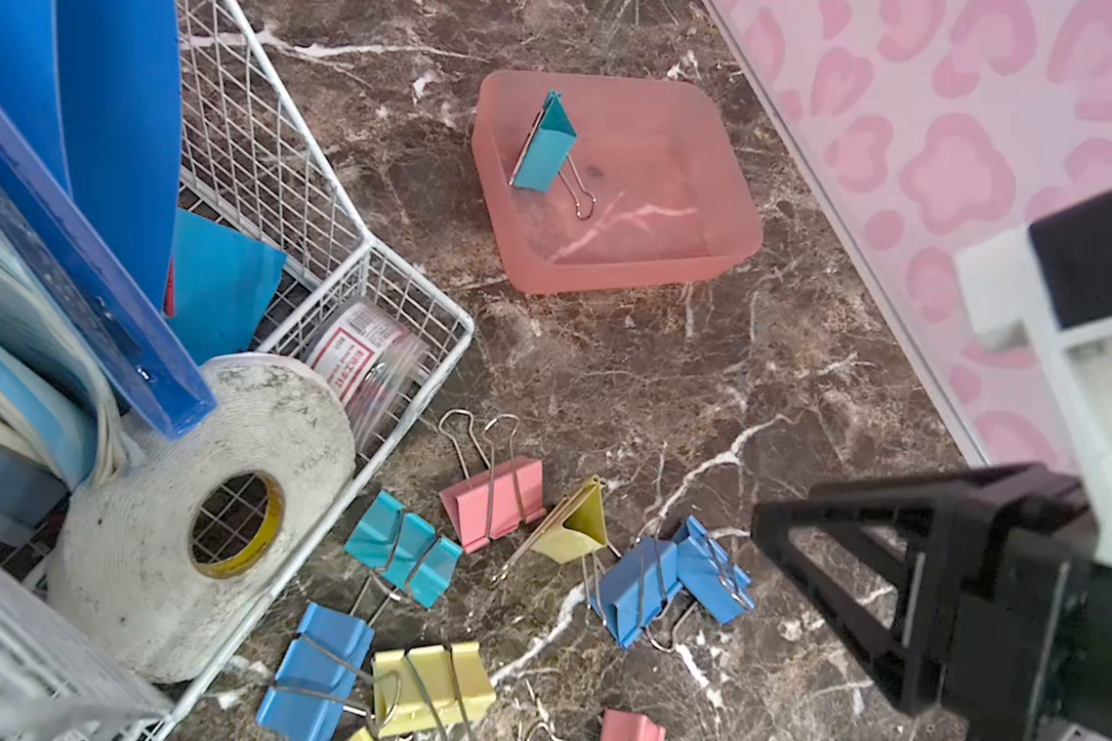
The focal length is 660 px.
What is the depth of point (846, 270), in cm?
52.0
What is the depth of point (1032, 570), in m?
0.181
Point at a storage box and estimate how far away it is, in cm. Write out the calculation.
Pixel: (659, 248)
Opposite edges: (609, 76), (623, 289)
Apparent size = sqrt((623 - 609)^2 + (289 - 76)^2) = 213 px
True size ≈ 15.2 cm
Distance = focal length * true size / apparent size = 660 * 15.2 / 213 = 47.1 cm
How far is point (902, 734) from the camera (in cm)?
39.6
